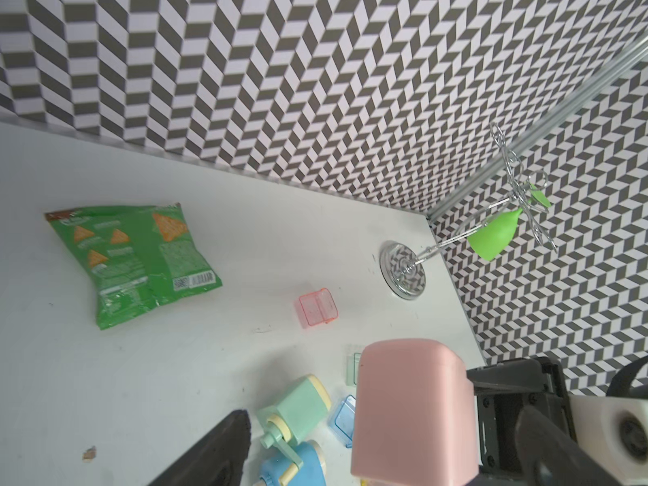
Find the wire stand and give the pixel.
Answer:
[406, 268]

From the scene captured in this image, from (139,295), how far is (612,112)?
0.98 meters

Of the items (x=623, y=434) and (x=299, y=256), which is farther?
(x=299, y=256)

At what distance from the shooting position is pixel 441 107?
22.31 inches

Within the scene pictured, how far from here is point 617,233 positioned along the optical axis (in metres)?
0.54

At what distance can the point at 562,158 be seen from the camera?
2.080 ft

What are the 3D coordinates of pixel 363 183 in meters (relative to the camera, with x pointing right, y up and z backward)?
(0.110, 0.144, -0.718)

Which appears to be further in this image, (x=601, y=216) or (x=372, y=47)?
(x=601, y=216)

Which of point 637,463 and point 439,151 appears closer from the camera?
point 637,463

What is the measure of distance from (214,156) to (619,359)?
0.96 meters

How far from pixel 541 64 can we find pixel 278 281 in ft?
2.21

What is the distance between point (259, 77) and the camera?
1.472 feet

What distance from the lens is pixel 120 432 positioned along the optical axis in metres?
0.32

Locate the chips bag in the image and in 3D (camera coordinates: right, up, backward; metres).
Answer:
(141, 260), at (-0.224, -0.023, -0.383)

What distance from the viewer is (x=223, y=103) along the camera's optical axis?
47.2cm

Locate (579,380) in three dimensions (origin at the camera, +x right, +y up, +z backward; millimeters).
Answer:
(648, -327, -581)

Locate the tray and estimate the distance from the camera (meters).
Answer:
(318, 308), 0.530 meters

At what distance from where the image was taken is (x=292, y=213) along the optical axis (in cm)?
62.7

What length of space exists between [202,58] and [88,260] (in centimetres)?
28.0

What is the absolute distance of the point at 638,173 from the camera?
0.51 meters
